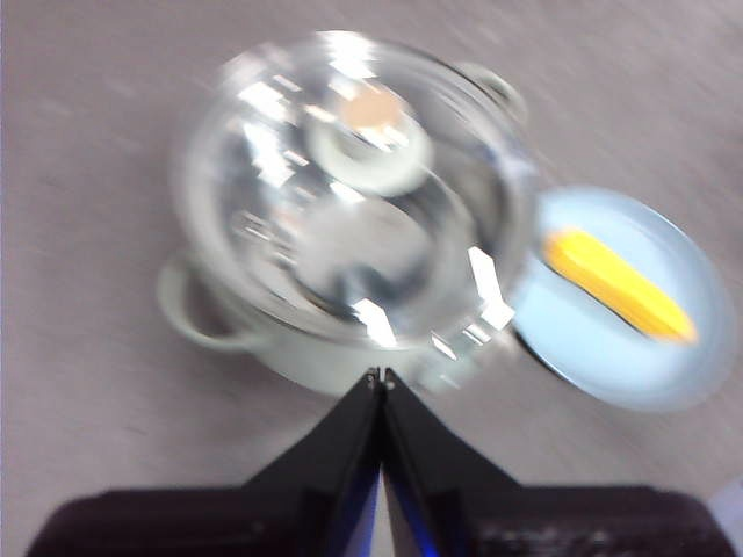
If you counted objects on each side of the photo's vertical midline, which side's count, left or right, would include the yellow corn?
Right.
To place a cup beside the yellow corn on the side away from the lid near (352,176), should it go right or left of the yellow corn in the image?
Right.
